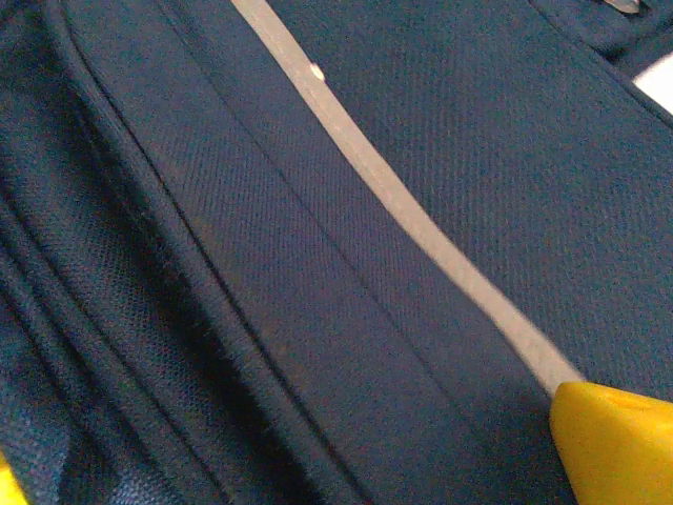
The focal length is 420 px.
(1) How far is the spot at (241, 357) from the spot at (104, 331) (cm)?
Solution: About 3.0 cm.
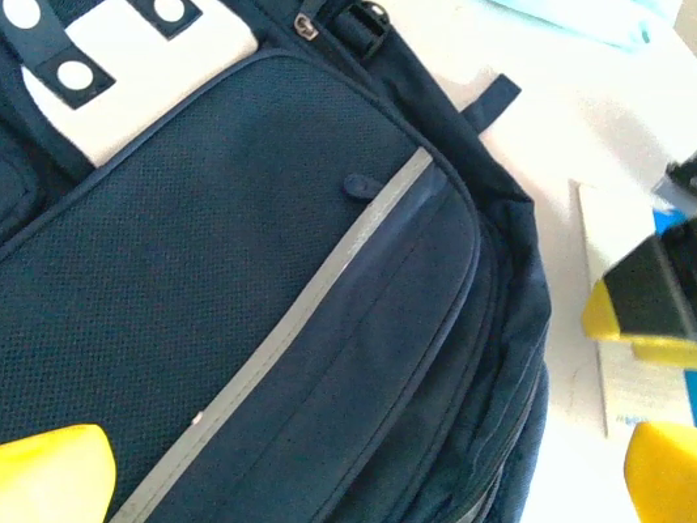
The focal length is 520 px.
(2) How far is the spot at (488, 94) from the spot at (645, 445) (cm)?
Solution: About 38.4 cm.
